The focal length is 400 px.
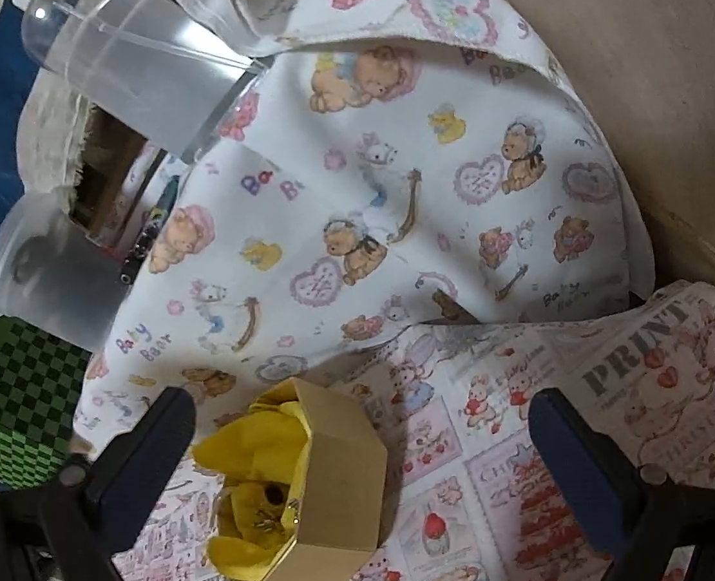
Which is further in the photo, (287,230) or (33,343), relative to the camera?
(33,343)

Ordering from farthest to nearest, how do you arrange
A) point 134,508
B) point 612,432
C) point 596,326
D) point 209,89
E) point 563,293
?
1. point 563,293
2. point 209,89
3. point 596,326
4. point 612,432
5. point 134,508

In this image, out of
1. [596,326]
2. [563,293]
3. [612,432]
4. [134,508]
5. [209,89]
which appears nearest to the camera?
[134,508]

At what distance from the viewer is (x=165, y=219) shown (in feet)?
0.68

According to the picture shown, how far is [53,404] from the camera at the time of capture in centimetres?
26.1

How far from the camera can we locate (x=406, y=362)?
8.88 inches

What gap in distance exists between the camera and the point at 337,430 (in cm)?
17.3

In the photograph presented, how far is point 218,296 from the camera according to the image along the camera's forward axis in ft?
0.64

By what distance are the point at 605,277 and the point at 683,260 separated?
74 mm

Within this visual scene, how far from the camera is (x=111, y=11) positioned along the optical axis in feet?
0.44

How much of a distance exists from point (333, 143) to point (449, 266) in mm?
77

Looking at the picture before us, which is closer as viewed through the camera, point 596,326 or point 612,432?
point 612,432

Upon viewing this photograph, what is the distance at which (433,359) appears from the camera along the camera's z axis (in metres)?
0.21

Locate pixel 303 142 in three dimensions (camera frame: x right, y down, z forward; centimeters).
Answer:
(-2.2, -5.9, 14.8)

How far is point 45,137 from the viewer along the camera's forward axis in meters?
0.19

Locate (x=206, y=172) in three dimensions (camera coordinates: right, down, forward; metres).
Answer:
(-0.068, -0.052, 0.161)

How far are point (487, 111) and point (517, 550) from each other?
0.19m

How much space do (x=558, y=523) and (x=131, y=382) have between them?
0.838 feet

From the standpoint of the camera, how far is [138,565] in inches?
15.01

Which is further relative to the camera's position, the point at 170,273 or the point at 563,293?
the point at 563,293

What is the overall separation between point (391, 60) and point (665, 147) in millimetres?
114

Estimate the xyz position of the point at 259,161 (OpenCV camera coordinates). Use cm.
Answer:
(-4.3, -5.6, 16.1)

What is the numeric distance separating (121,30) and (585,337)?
268mm
